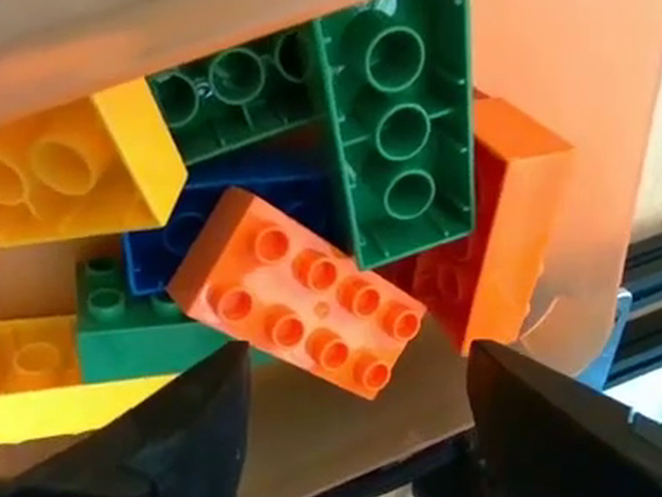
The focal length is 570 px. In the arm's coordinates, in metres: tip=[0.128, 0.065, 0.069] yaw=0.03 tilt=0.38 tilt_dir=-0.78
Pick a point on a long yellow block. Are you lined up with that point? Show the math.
Long yellow block: pixel (30, 402)
Going straight down, the gripper lands at: (313, 269)
Offset right in the picture ≈ -0.076 m
Offset up in the picture ≈ -0.036 m
Picture right, in the arm's axes = (cos(yaw), sin(yaw)) = (cos(0.03), sin(0.03)) = (1.000, 0.030)
Picture up, in the arm's axes = (-sin(yaw), cos(yaw)) = (-0.030, 1.000)
Move = offset right * picture right + offset up * picture up = -0.076 * (1.000, 0.030) + (-0.036) * (-0.030, 1.000) = (-0.075, -0.038) m
Target = tip + move = (0.128, 0.065) + (-0.075, -0.038) = (0.053, 0.027) m
Length of the move = sqrt((-0.075)^2 + (-0.038)^2) = 0.084 m
Lined up (within 0.02 m)? 0.084 >= 0.02, so no
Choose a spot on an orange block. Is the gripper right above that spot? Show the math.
Orange block: pixel (266, 284)
Going straight down, the gripper lands at: (313, 269)
Offset right in the picture ≈ -0.012 m
Offset up in the picture ≈ -0.002 m
Picture right, in the arm's axes = (cos(yaw), sin(yaw)) = (cos(0.03), sin(0.03)) = (1.000, 0.030)
Picture up, in the arm's axes = (-sin(yaw), cos(yaw)) = (-0.030, 1.000)
Move = offset right * picture right + offset up * picture up = -0.012 * (1.000, 0.030) + (-0.002) * (-0.030, 1.000) = (-0.012, -0.002) m
Target = tip + move = (0.128, 0.065) + (-0.012, -0.002) = (0.116, 0.063) m
Length of the move = sqrt((-0.012)^2 + (-0.002)^2) = 0.012 m
Lined up (within 0.02 m)? 0.012 < 0.02, so yes
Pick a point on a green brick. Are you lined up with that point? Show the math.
Green brick: pixel (139, 339)
Going straight down, the gripper lands at: (313, 269)
Offset right in the picture ≈ -0.045 m
Offset up in the picture ≈ -0.020 m
Picture right, in the arm's axes = (cos(yaw), sin(yaw)) = (cos(0.03), sin(0.03)) = (1.000, 0.030)
Picture up, in the arm's axes = (-sin(yaw), cos(yaw)) = (-0.030, 1.000)
Move = offset right * picture right + offset up * picture up = -0.045 * (1.000, 0.030) + (-0.020) * (-0.030, 1.000) = (-0.044, -0.021) m
Target = tip + move = (0.128, 0.065) + (-0.044, -0.021) = (0.084, 0.044) m
Length of the move = sqrt((-0.044)^2 + (-0.021)^2) = 0.049 m
Lined up (within 0.02 m)? 0.049 >= 0.02, so no
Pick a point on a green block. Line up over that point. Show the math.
Green block: pixel (386, 46)
Going straight down, the gripper lands at: (313, 269)
Offset right in the picture ≈ 0.017 m
Offset up in the picture ≈ 0.049 m
Picture right, in the arm's axes = (cos(yaw), sin(yaw)) = (cos(0.03), sin(0.03)) = (1.000, 0.030)
Picture up, in the arm's axes = (-sin(yaw), cos(yaw)) = (-0.030, 1.000)
Move = offset right * picture right + offset up * picture up = 0.017 * (1.000, 0.030) + 0.049 * (-0.030, 1.000) = (0.016, 0.050) m
Target = tip + move = (0.128, 0.065) + (0.016, 0.050) = (0.144, 0.115) m
Length of the move = sqrt(0.016^2 + 0.050^2) = 0.052 m
Already lined up (within 0.02 m)? 0.052 >= 0.02, so no
